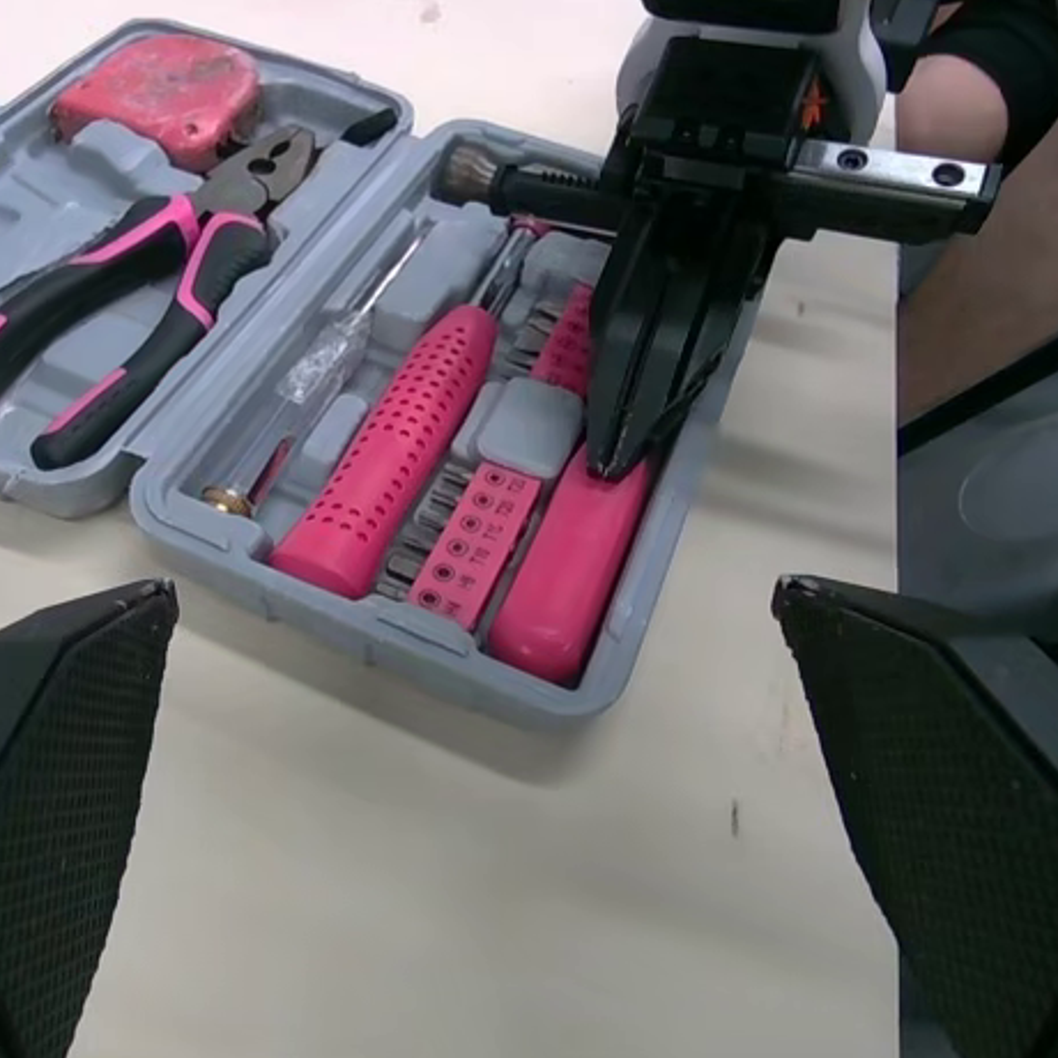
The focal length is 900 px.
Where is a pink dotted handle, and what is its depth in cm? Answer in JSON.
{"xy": [336, 543], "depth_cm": 19.4}
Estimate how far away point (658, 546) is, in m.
0.196
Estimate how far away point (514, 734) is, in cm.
17.9
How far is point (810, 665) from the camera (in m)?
0.095
